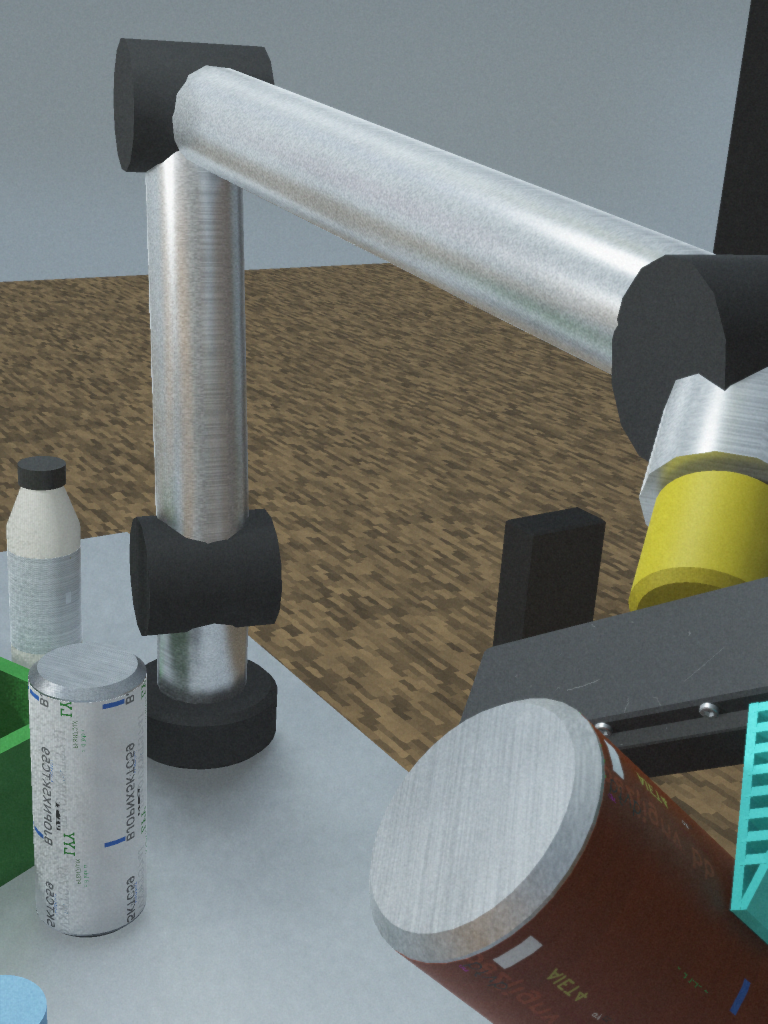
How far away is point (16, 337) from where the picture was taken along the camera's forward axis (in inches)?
170.93

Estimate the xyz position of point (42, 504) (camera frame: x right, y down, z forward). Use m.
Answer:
(-0.217, -0.005, 0.830)

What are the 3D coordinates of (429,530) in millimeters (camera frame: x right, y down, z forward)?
(102, 41, 2926)

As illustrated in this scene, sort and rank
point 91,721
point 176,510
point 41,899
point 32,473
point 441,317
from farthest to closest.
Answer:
point 441,317
point 32,473
point 176,510
point 41,899
point 91,721

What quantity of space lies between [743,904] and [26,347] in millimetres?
4172

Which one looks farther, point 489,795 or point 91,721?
point 91,721

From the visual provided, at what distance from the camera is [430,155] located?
0.55 meters

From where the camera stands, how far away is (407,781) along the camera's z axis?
313 millimetres

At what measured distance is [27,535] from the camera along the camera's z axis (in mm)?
830

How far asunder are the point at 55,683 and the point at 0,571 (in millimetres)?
462

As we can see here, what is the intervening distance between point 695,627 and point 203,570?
42.3 cm

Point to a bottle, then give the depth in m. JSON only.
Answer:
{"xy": [43, 563], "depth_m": 0.836}

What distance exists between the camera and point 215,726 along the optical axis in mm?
756

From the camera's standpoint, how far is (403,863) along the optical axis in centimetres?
29.4

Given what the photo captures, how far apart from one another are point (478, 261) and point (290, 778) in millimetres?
372

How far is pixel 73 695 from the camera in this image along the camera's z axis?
57.6 cm

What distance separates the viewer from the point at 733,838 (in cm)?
186.6

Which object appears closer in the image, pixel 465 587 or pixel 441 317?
pixel 465 587
